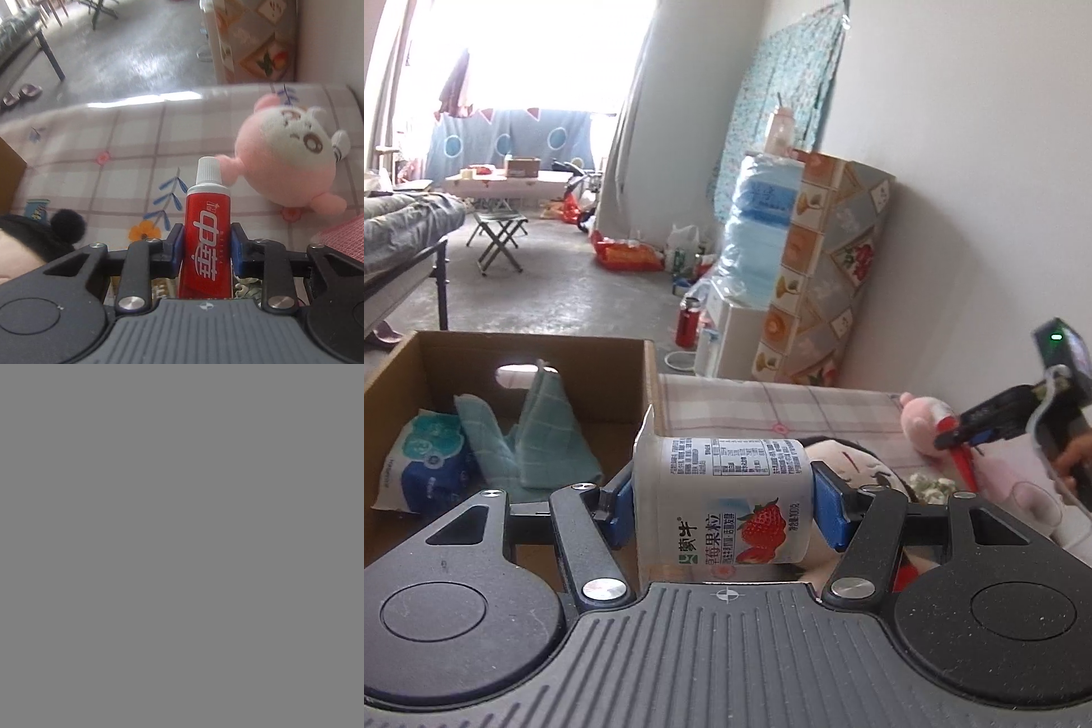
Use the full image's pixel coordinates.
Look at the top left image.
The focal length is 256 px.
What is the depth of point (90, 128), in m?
0.321
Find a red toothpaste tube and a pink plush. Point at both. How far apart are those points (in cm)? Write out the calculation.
Red toothpaste tube: pixel (205, 243), depth: about 11.5 cm
Pink plush: pixel (288, 157), depth: about 17.2 cm
Offset in the image plane: about 7.1 cm
Depth offset = 17.2 - 11.5 = 5.7 cm
Total distance = sqrt(offset in the image plane^2 + depth offset^2) = sqrt(7.1^2 + 5.7^2) = 9.1 cm
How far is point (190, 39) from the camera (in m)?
1.239
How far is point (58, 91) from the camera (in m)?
1.214
